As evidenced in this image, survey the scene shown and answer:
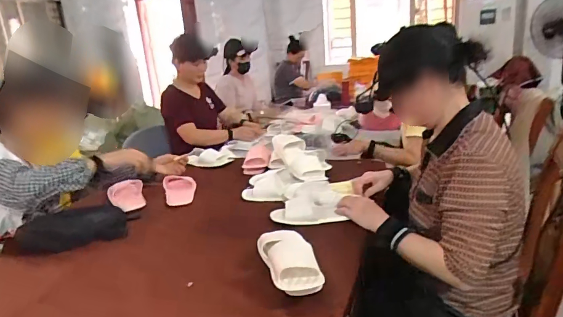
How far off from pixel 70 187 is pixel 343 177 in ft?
2.705

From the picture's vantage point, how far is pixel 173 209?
1.178 m

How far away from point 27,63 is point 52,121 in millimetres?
244

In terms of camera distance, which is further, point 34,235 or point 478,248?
point 34,235

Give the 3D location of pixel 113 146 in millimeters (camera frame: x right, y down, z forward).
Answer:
(-1017, -73, 2372)

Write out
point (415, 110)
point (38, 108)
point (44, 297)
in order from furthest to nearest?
1. point (38, 108)
2. point (415, 110)
3. point (44, 297)

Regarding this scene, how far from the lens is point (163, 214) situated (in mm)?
1132

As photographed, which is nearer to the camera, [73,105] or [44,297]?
[44,297]

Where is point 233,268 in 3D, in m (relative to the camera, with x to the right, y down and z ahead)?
(-0.104, 0.236, 0.842)

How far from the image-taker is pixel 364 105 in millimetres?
1009

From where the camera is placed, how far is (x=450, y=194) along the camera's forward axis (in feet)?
2.716

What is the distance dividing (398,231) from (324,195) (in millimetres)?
273

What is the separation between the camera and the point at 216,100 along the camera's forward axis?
2450 mm

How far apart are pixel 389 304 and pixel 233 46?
2218 mm

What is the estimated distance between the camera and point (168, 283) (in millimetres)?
800

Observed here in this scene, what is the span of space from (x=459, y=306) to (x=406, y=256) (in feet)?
0.571

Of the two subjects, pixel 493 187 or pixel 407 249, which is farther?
pixel 407 249

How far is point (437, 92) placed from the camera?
0.905 m

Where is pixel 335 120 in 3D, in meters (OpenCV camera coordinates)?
(0.334, -0.235, 2.426)

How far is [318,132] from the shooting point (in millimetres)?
2231

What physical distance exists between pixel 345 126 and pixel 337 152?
0.710 meters

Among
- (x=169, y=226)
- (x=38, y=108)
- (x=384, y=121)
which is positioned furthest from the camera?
(x=384, y=121)

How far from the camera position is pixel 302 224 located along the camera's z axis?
100.4 centimetres
